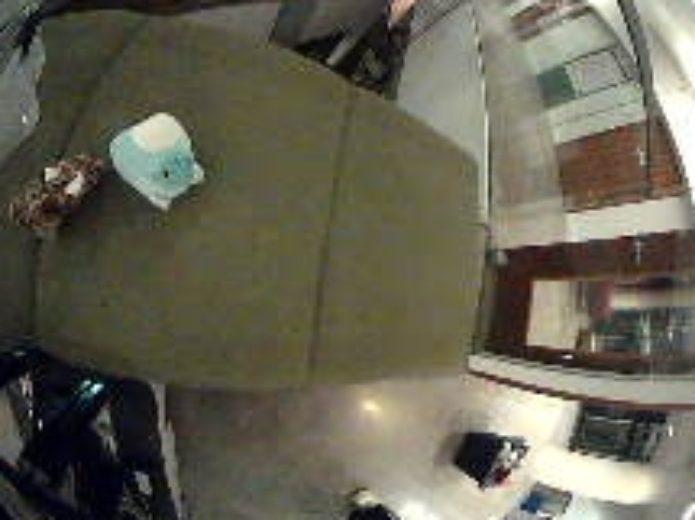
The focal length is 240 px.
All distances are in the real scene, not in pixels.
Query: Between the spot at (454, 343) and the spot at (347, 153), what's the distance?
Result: It's about 63.7 centimetres.
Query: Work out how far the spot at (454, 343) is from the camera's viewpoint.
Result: Somewhere near 70.1 centimetres.
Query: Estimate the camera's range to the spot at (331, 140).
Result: The camera is 50.7 centimetres from the spot at (331, 140).
